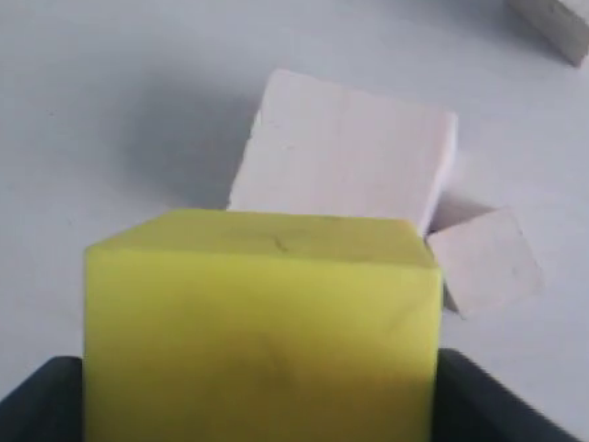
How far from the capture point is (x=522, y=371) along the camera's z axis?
32.5 centimetres

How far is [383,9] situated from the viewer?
0.352 metres

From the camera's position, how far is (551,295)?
0.324m

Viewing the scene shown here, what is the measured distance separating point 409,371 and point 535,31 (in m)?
0.280

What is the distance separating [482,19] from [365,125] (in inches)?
4.52

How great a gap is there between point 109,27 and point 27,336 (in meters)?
0.197

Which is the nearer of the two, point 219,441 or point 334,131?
point 219,441

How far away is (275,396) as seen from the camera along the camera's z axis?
0.327 ft

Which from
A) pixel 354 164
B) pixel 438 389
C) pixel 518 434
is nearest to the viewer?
pixel 518 434

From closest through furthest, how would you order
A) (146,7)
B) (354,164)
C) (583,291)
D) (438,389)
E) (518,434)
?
(518,434) < (438,389) < (354,164) < (583,291) < (146,7)

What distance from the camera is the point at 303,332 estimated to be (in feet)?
0.325

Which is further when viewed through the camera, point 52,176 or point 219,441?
point 52,176

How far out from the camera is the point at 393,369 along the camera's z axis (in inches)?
3.93

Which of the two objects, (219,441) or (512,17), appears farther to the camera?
(512,17)

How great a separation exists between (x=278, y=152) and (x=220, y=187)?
0.098 meters

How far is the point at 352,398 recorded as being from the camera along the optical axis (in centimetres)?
10.0

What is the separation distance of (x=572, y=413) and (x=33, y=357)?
0.980 feet

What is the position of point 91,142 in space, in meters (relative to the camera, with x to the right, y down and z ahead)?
(-0.123, -0.048, 0.390)

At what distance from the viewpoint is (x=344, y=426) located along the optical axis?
0.330 feet

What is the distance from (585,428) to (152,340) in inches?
10.98

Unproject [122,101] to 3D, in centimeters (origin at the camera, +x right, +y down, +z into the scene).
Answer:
(-10.3, -7.2, 38.6)

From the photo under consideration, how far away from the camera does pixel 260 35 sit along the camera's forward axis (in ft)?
1.205

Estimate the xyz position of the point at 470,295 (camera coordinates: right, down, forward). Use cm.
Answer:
(7.7, 3.3, 29.4)
